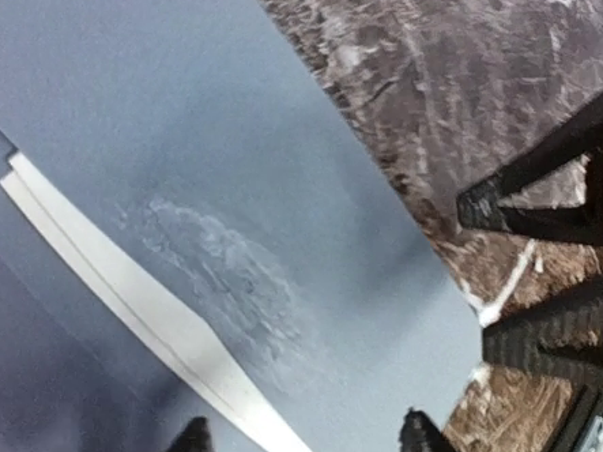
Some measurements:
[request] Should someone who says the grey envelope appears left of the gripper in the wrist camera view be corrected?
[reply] No
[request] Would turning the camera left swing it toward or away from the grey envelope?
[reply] Toward
